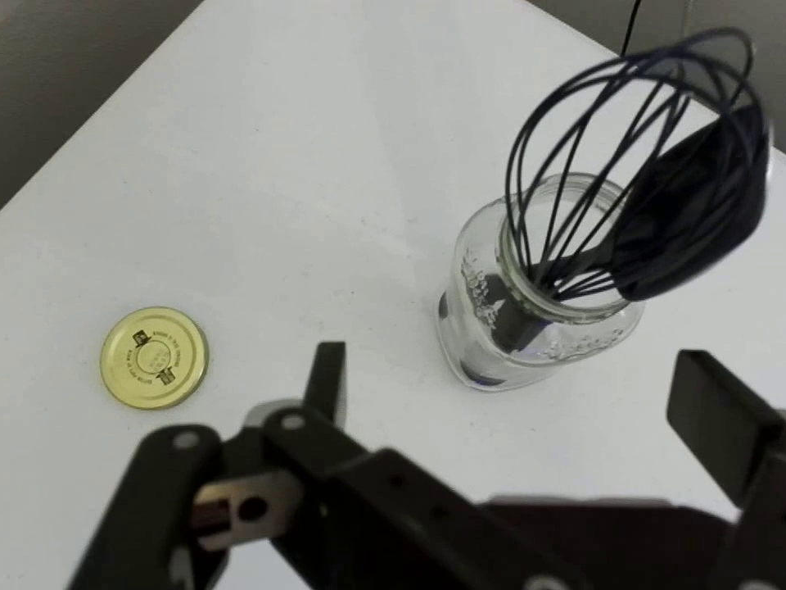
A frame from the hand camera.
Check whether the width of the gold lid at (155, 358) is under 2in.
no
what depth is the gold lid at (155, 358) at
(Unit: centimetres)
roughly 37.5cm
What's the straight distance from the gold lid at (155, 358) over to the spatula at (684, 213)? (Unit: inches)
roughly 12.2in
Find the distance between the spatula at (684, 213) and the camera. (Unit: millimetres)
roughly 215mm
